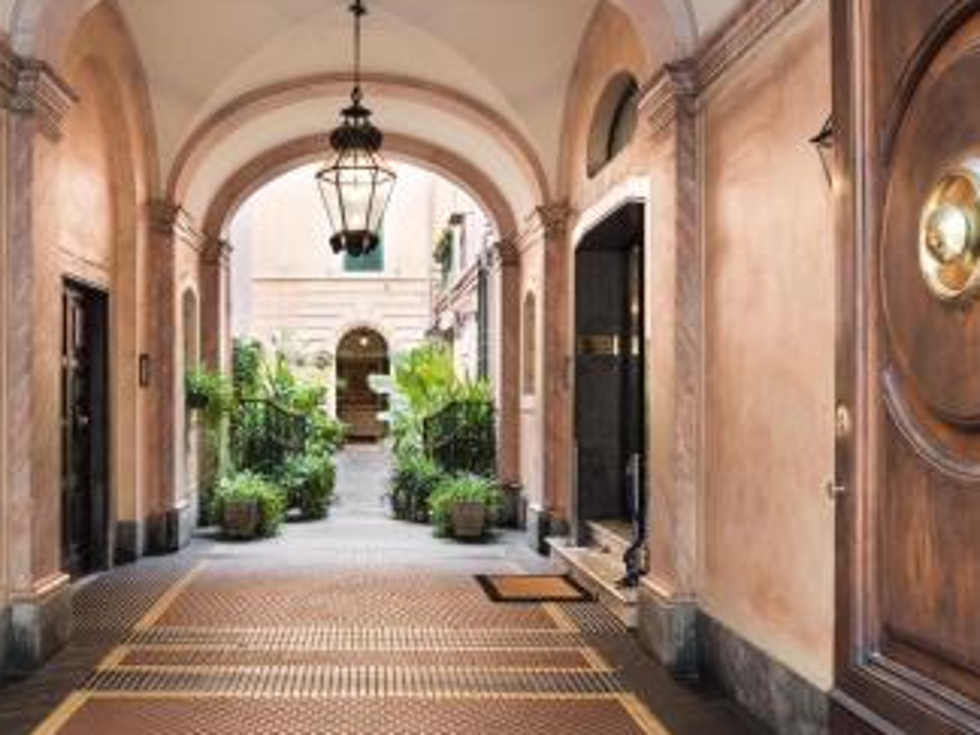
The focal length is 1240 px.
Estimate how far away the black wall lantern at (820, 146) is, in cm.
474.8
